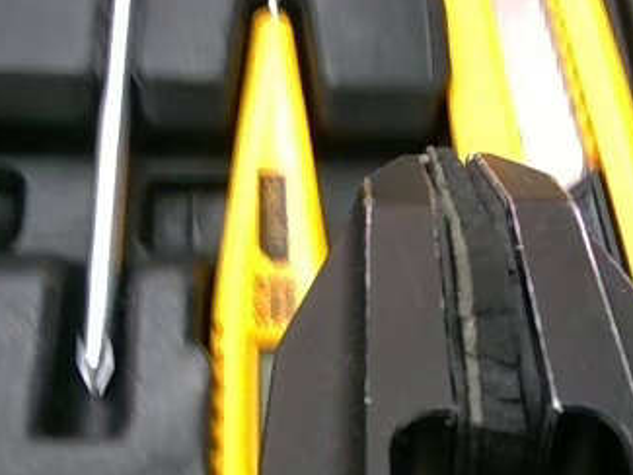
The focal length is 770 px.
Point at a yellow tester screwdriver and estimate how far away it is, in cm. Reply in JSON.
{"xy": [542, 102], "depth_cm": 13.0}
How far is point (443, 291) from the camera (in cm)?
6.6
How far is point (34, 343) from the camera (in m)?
0.096
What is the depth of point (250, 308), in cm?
10.7
